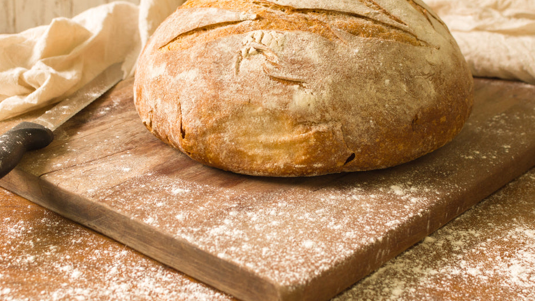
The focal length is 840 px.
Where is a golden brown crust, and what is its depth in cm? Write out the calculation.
Pixel: (302, 72)
Opposite edges: (136, 70), (469, 72)
Size in the image = sqrt((469 - 136)^2 + (72 - 70)^2) = 333 px
True size ≈ 24.5 cm
Distance = focal length * true size / size in the image = 840 * 24.5 / 333 = 61.8 cm
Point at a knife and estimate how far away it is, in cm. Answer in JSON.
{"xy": [21, 142], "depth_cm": 62.9}
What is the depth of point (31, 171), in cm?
62.7
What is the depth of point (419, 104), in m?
0.619
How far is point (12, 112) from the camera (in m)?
0.750
